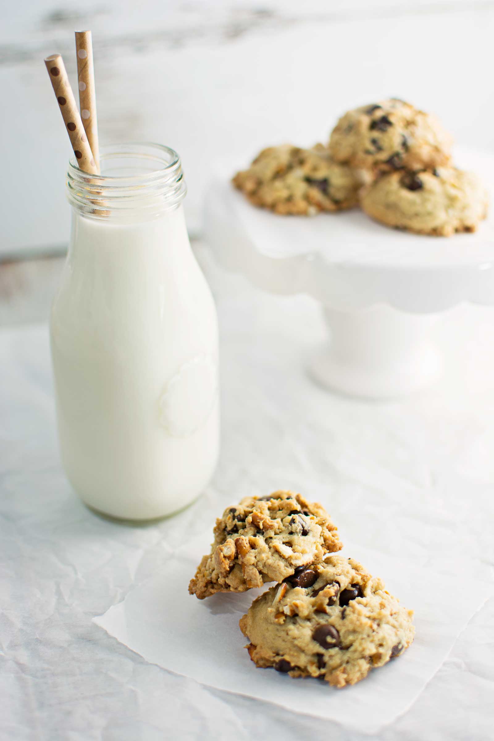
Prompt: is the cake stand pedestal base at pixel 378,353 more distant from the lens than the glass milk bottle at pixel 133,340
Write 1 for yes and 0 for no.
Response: 1

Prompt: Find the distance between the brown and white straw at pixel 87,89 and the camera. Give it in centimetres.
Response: 38.2 centimetres

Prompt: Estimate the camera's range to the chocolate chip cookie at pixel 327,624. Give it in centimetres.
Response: 37.6 centimetres

